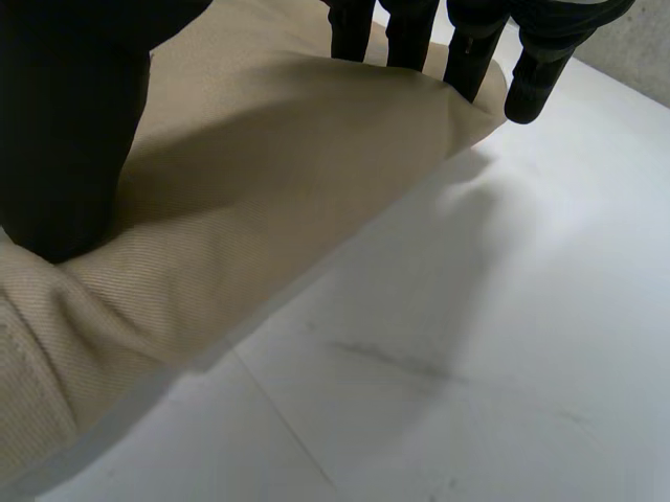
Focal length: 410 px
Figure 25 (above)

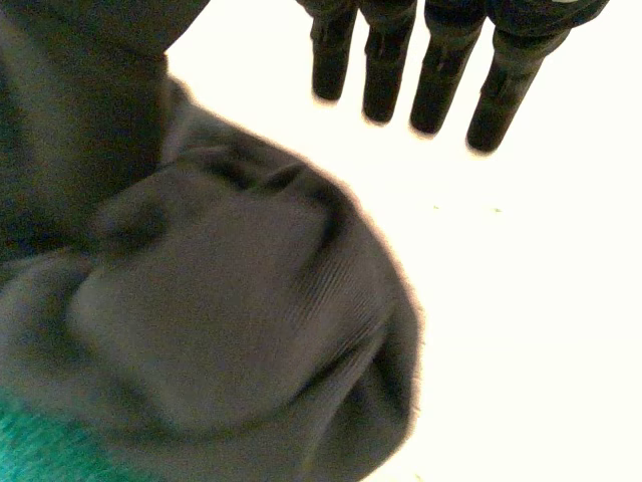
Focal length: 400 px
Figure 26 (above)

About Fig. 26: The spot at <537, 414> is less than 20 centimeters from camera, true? Nope.
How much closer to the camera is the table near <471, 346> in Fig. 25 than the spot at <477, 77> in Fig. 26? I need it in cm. 36.9 centimeters.
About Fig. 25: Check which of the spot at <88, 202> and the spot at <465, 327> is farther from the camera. The spot at <465, 327>.
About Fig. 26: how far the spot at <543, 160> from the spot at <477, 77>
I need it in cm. Approximately 13.1 centimeters.
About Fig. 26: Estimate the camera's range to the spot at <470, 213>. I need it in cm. Approximately 48.8 centimeters.
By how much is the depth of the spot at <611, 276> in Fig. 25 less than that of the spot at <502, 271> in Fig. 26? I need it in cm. 30.2 centimeters.
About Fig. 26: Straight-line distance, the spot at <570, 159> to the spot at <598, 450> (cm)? Approximately 34.0 centimeters.
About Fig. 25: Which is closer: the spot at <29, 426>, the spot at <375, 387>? The spot at <29, 426>.
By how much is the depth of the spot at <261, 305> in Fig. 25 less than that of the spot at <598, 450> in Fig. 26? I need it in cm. 33.0 centimeters.
